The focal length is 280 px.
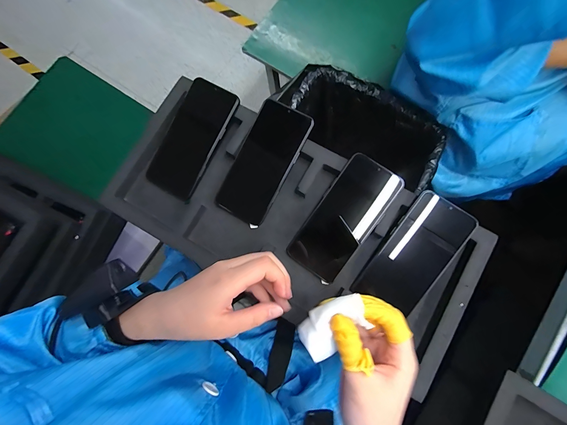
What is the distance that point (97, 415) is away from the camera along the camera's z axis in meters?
0.205

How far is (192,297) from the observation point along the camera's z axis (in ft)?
0.804

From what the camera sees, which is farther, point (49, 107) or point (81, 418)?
point (49, 107)

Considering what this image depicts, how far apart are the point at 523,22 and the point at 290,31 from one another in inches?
23.77

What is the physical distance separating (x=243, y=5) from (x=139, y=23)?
516 mm

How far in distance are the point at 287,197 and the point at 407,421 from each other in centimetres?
109.4

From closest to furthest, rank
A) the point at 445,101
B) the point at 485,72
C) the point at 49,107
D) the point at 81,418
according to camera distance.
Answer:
the point at 81,418 → the point at 485,72 → the point at 445,101 → the point at 49,107

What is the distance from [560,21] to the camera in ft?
0.791

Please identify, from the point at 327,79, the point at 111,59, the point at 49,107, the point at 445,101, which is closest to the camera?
the point at 445,101

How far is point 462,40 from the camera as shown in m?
0.312

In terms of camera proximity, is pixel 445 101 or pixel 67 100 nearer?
pixel 445 101

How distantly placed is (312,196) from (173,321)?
23.5 cm

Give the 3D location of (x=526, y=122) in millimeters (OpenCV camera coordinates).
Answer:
(425, -157, 488)

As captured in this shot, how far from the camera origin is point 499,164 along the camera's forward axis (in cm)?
54.9

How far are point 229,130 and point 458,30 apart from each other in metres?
0.304

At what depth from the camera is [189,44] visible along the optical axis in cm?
127.5

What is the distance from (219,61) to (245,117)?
1057 mm

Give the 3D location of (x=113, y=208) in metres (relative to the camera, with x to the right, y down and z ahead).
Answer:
(-0.238, -0.006, 0.392)

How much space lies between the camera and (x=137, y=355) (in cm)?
26.5

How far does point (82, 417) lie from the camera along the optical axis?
0.199 metres

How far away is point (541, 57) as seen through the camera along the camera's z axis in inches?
13.05

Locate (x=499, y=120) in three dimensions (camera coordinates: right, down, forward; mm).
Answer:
(374, -159, 484)

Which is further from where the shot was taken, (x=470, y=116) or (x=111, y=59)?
(x=111, y=59)
